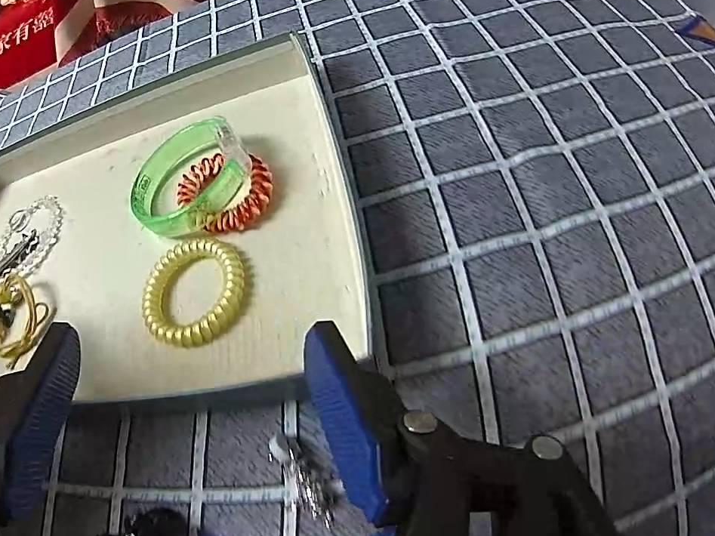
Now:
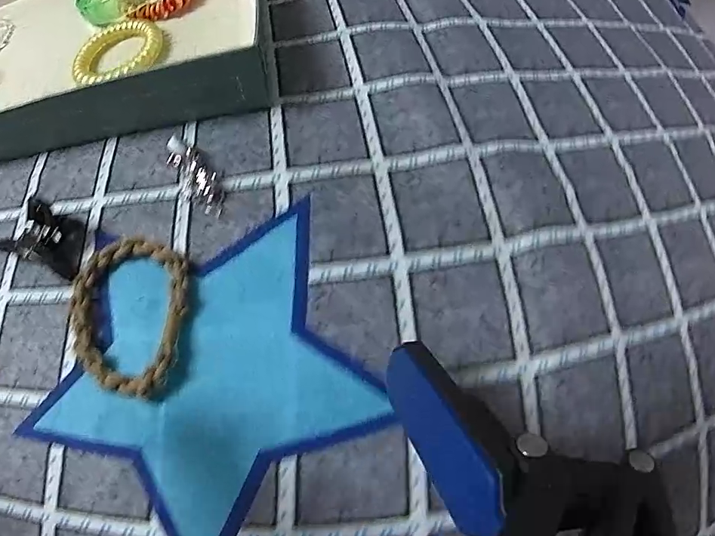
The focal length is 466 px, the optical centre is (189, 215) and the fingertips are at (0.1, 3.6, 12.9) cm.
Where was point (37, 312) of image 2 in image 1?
out of view
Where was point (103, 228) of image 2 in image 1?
[206, 528]
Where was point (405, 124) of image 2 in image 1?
[525, 400]
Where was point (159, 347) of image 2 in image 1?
out of view
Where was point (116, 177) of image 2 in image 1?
[213, 469]
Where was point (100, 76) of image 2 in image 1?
[178, 330]
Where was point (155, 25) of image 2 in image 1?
[231, 244]
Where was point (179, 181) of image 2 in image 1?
[284, 483]
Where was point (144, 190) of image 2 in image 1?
[246, 489]
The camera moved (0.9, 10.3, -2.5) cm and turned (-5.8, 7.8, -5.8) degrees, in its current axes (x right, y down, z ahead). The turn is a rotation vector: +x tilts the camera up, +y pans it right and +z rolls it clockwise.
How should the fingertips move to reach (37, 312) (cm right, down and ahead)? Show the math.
Match in image 1: out of view, so can't triangulate
Depth ~ 17.9 cm
Right of the camera ~ -6.2 cm
Down from the camera ~ 3.9 cm
From the fingertips = (right, down, depth) - fingertips = (-6.2, 3.9, 17.9) - (0.1, 3.6, 12.9) = (-6.3, 0.3, 5.0) cm
Between the fingers? no
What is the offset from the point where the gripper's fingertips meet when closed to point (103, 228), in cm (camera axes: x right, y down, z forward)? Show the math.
Match in image 1: (206, 528)
Lens distortion: too large to triangulate
Depth ~ 19.2 cm
Right of the camera = (x - centre x) * depth / focal length = (103 - 189) * 19.2 / 466 = -3.5 cm
Down from the camera = (y - centre y) * depth / focal length = (228 - 215) * 19.2 / 466 = 0.5 cm
From the fingertips = (right, down, depth) - fingertips = (-3.5, 0.5, 19.2) - (0.1, 3.6, 12.9) = (-3.6, -3.1, 6.3) cm
Between the fingers? no
